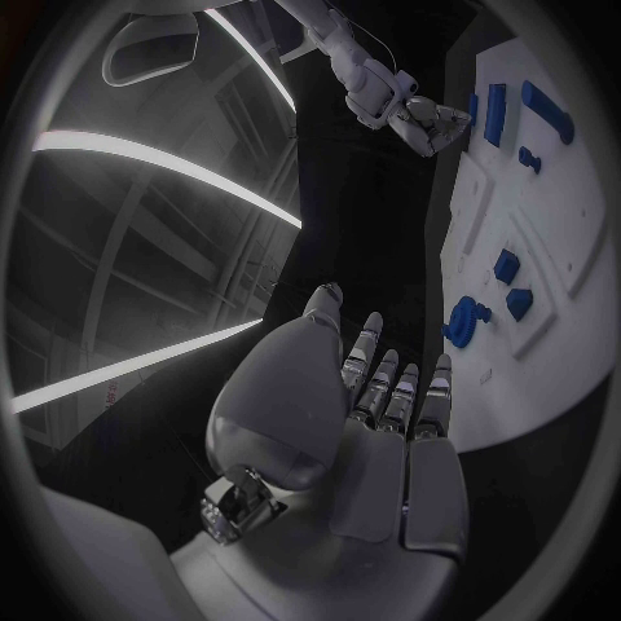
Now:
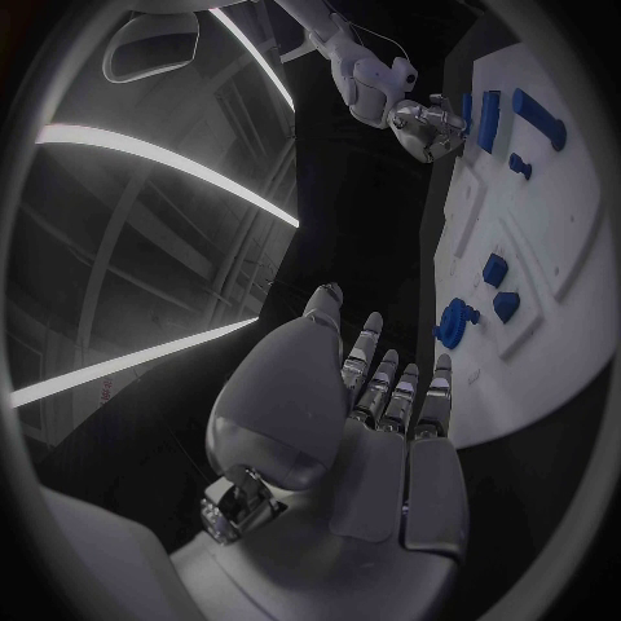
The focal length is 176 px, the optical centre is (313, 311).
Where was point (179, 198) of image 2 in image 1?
[181, 201]
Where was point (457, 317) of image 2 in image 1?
[467, 316]
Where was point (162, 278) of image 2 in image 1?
[166, 281]
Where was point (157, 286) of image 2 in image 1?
[160, 289]
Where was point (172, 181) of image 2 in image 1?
[175, 185]
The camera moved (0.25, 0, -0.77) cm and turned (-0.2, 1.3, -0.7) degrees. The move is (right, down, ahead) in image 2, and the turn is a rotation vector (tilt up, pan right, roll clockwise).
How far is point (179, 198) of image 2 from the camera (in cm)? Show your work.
Same point in image 1: (181, 201)
Lens distortion: too large to triangulate
Estimated depth ≈ 172.4 cm
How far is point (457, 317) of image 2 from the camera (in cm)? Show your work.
Same point in image 1: (467, 316)
Lens distortion: too large to triangulate
Estimated depth ≈ 17.4 cm
